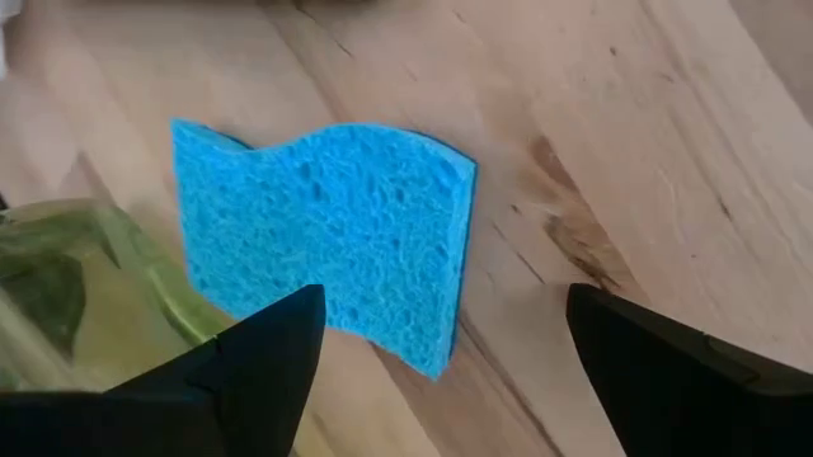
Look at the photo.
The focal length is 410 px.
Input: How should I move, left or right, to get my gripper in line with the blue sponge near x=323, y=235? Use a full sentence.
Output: To grasp the blue sponge near x=323, y=235, the jaws have to slide left.
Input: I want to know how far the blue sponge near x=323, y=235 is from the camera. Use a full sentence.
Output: The estimated depth of the blue sponge near x=323, y=235 from the camera is 12.2 cm.
